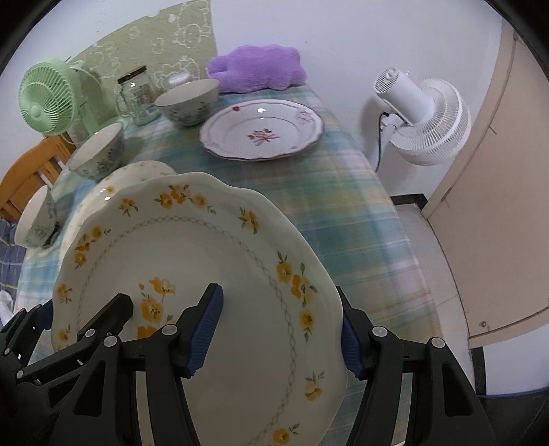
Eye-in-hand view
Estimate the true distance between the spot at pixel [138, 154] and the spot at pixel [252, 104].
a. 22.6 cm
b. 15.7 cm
a
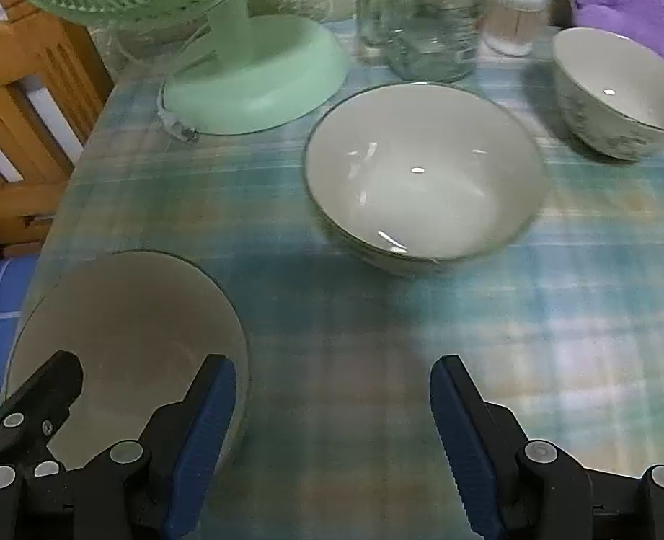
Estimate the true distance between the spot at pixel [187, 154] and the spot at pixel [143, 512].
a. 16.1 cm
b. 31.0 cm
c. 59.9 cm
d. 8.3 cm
b
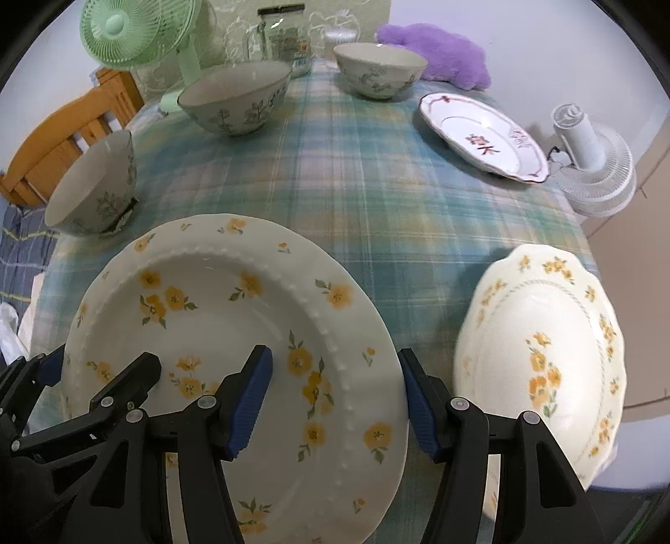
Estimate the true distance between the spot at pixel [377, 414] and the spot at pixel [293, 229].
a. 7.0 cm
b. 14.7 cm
b
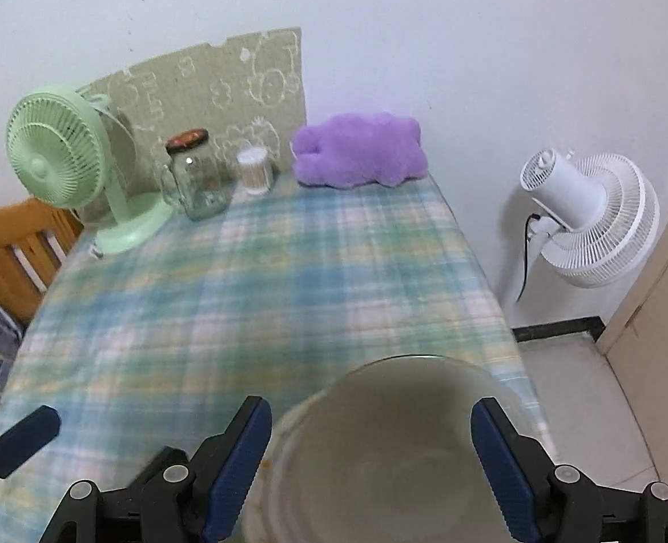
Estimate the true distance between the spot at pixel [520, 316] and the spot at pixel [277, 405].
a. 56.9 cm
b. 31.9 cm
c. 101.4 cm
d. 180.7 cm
c
